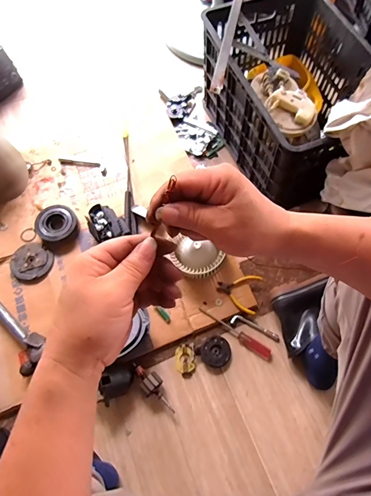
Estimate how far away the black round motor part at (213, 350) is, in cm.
76.9
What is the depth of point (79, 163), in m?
0.940
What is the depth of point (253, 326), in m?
0.787
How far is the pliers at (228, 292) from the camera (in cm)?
80.9
